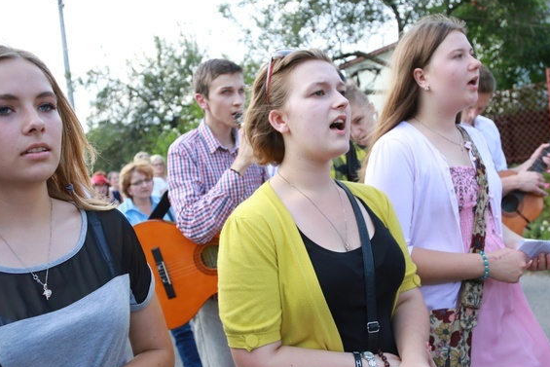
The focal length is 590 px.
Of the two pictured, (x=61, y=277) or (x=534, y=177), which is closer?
(x=61, y=277)

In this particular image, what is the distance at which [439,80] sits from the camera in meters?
2.56

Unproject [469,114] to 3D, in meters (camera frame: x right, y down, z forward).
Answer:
(1.44, -0.51, 4.39)

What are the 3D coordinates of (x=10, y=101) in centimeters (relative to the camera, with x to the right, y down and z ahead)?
(-73, -23, 163)

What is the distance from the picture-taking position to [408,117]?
2.72 meters

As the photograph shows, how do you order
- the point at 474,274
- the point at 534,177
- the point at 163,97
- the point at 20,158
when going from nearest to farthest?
the point at 20,158, the point at 474,274, the point at 534,177, the point at 163,97

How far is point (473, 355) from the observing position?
2.38 meters

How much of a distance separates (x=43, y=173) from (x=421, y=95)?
171 centimetres

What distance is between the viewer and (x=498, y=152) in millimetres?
4198

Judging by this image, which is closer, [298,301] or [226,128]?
[298,301]

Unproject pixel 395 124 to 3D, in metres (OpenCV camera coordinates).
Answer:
(0.55, -0.27, 2.68)

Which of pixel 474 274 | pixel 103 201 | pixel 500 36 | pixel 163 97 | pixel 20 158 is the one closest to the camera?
pixel 20 158

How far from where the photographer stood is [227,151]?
11.7ft

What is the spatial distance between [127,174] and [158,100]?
2389cm

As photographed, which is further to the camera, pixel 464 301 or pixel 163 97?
pixel 163 97

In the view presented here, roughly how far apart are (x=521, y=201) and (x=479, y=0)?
13221 mm

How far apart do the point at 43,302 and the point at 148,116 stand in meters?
29.3

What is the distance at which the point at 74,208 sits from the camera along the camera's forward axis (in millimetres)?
1858

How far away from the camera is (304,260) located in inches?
71.3

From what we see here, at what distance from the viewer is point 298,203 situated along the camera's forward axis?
6.52 ft

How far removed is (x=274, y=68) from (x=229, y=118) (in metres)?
1.39

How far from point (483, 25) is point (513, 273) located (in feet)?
50.1

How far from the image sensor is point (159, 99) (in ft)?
96.0
